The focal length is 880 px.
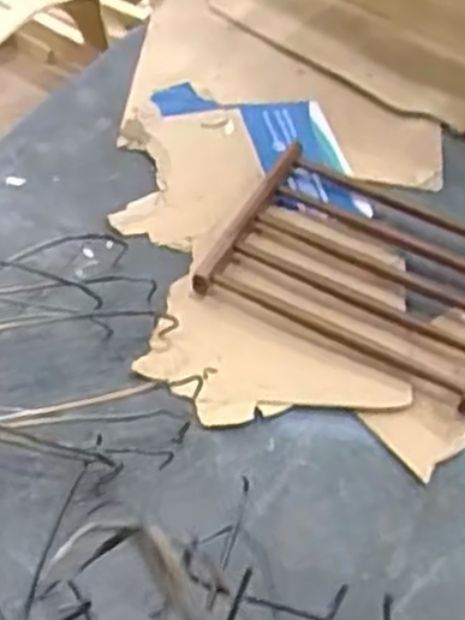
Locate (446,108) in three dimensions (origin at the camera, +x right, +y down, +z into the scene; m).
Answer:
(0.306, -0.288, 1.340)

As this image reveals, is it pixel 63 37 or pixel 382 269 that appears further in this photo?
pixel 63 37

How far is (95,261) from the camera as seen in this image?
1.073 meters

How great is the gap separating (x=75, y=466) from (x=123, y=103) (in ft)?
1.901

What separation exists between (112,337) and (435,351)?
37.4cm

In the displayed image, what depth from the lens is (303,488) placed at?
0.922 m

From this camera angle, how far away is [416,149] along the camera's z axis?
4.171ft

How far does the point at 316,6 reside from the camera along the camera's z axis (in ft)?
4.609

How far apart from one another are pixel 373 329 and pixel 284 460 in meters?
0.209

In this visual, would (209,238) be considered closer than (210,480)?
No

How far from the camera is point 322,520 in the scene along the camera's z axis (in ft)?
2.934

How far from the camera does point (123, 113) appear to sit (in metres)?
1.257

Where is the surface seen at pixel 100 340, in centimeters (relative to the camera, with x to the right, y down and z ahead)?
(-15.3, 3.5, 100.5)

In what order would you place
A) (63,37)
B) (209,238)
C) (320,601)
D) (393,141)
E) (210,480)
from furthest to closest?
(63,37)
(393,141)
(209,238)
(210,480)
(320,601)

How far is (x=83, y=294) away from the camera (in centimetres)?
100.5

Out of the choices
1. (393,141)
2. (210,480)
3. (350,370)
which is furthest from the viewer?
(393,141)

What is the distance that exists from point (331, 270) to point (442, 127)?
0.341 metres

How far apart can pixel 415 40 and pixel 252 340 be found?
63.1 cm

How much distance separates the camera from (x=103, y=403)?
89.1cm

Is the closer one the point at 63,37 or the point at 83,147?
the point at 83,147

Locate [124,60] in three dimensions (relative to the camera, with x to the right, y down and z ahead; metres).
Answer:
(-0.163, -0.369, 1.338)

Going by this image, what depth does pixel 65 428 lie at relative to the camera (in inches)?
34.30

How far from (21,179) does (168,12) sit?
40.7 cm
